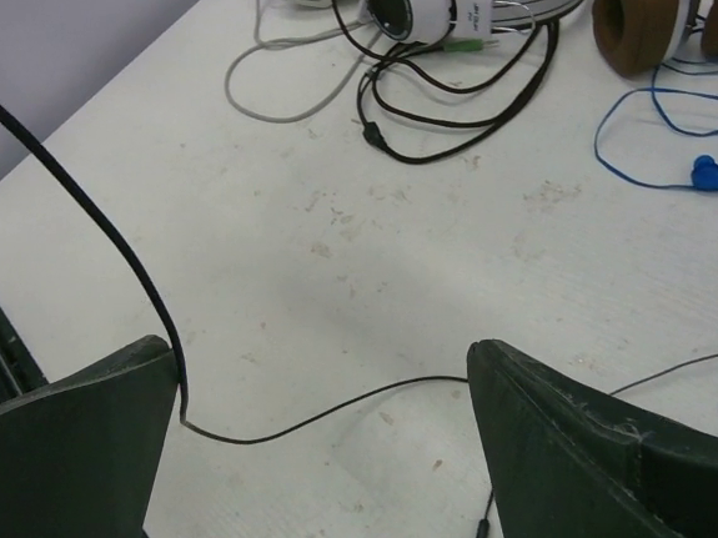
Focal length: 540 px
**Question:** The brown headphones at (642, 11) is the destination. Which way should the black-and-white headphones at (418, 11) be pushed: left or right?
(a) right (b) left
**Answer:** a

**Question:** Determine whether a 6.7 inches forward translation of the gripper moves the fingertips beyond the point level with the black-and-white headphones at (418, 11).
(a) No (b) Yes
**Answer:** a

